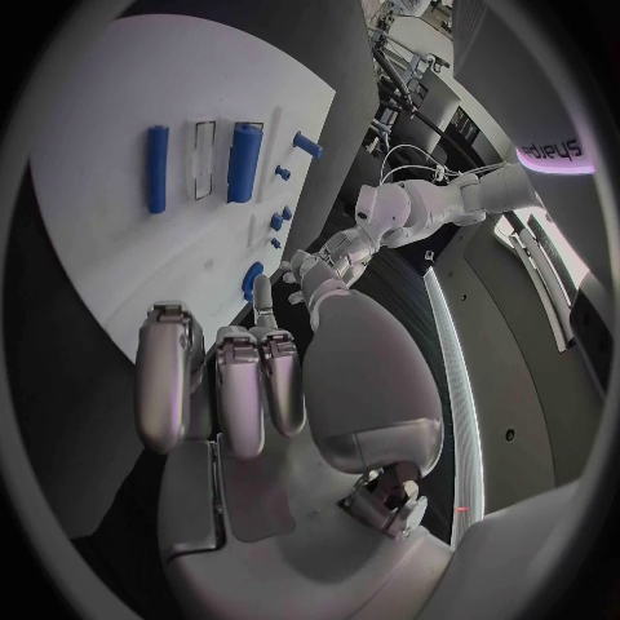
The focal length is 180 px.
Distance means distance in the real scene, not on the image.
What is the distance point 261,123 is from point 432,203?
365mm

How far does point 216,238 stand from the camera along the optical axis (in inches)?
7.49

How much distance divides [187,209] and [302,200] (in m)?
0.327

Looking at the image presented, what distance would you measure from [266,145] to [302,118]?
81mm

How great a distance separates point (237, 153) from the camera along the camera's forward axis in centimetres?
12.1

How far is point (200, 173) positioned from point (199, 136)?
0.092 ft

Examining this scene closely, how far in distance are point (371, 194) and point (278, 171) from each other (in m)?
0.171

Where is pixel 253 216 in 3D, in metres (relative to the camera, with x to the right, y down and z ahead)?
(-0.078, -0.112, 0.241)

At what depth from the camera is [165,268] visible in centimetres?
13.6

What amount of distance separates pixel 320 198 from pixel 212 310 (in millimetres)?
448

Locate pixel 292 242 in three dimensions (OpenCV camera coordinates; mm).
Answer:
(-39, -161, 504)

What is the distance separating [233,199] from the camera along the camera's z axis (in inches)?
5.96

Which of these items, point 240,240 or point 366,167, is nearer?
point 240,240

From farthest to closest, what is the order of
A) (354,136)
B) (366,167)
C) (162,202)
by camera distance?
(366,167) → (354,136) → (162,202)

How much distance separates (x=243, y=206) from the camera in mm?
206

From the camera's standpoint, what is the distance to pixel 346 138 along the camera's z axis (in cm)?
42.0

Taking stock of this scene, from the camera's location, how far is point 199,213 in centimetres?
14.6

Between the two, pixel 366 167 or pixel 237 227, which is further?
pixel 366 167

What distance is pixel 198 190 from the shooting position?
12.0cm

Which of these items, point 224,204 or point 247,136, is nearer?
point 247,136

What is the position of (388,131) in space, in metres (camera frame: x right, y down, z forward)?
(0.673, -1.166, 1.040)

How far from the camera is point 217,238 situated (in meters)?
0.193

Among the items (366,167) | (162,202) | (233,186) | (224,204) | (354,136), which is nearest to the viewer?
(162,202)
